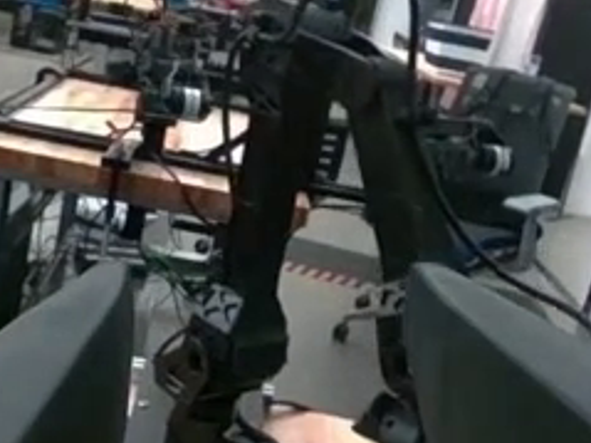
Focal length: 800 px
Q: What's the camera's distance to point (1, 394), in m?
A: 0.07
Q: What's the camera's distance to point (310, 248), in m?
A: 4.07
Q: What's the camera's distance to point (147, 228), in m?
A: 2.93
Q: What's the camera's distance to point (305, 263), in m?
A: 3.88
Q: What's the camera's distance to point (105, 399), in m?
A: 0.09
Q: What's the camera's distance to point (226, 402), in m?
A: 0.69
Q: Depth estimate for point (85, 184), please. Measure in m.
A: 1.65
